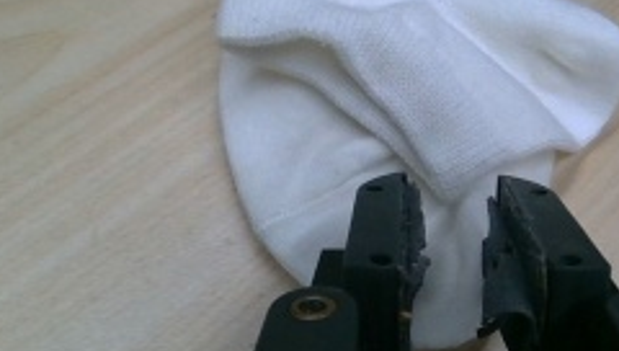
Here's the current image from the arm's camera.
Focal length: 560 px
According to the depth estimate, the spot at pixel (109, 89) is 14 cm from the camera.
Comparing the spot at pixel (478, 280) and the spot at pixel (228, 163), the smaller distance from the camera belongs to the spot at pixel (478, 280).
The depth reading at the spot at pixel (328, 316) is 7 cm.
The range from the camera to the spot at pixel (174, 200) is 12 cm.
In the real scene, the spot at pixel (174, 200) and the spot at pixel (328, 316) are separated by 6 cm, point to point.
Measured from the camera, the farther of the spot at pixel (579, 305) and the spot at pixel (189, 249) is the spot at pixel (189, 249).
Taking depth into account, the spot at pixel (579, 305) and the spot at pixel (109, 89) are 11 cm apart.
